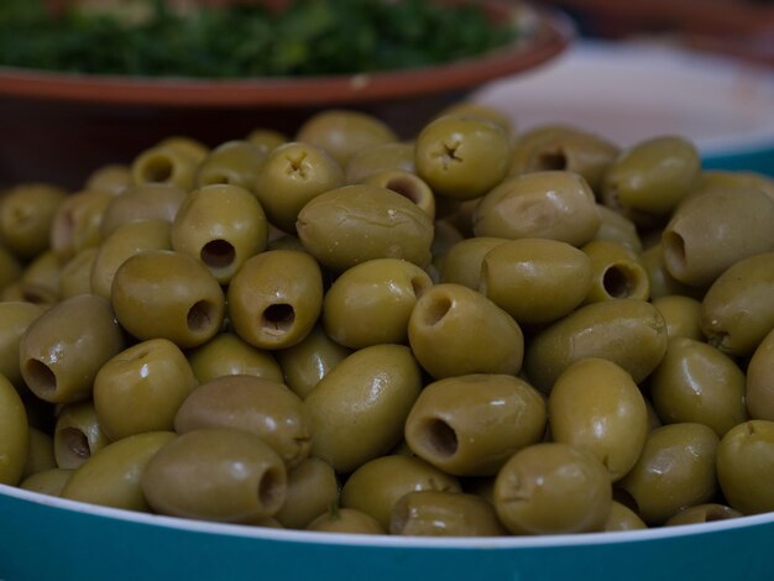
the green olive seen at (599, 339) further than 60 cm from cam
no
Estimate how far from the lens the spot at pixel (266, 328) is. (in cm) Roughly is fine.
28 cm
From the camera, how far is the spot at pixel (134, 297) (cm)? Roughly is fine.
27 cm
